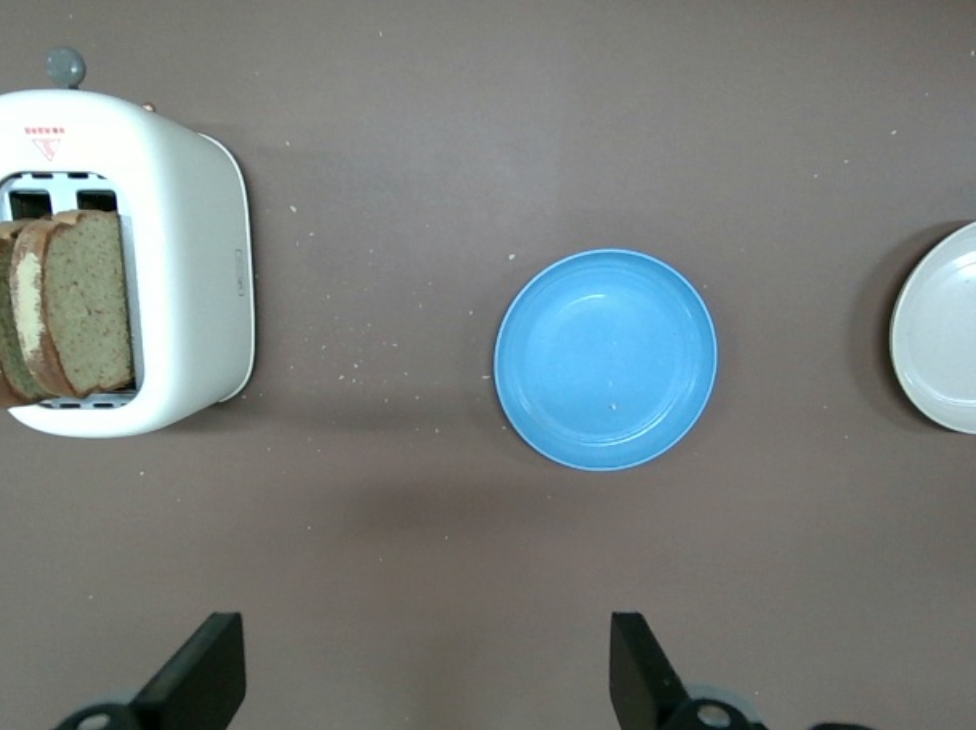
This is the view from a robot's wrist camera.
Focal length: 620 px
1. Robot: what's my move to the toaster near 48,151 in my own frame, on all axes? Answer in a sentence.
The displacement from the fingertips to the toaster near 48,151 in the end-effector frame is 24.8 centimeters left, 19.0 centimeters up and 23.0 centimeters forward.
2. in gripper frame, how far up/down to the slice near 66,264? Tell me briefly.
It's 11.6 centimeters up.
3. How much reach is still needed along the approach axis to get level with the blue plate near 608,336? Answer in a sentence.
The gripper's remaining advance to be level with the blue plate near 608,336 is 40.6 centimeters.
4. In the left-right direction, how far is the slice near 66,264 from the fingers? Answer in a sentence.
The lateral shift required before the jaws line up with the slice near 66,264 is 21.3 centimeters left.
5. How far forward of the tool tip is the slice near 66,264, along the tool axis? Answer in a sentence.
The approach-axis offset between the TCP and the slice near 66,264 is 18.7 centimeters.
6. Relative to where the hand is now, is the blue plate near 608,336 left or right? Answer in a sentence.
Relative to my fingers, the blue plate near 608,336 is on my right.
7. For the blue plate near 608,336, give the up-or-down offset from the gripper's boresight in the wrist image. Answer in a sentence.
According to the wrist camera, the blue plate near 608,336 sits relative to the claw's center line at 7.6 centimeters up.
